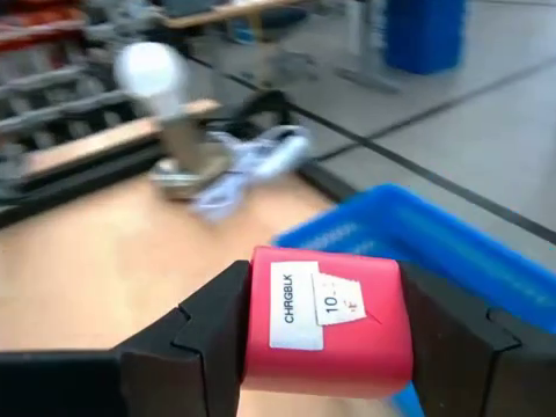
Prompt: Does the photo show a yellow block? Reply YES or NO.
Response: NO

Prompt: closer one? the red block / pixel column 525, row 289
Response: red block

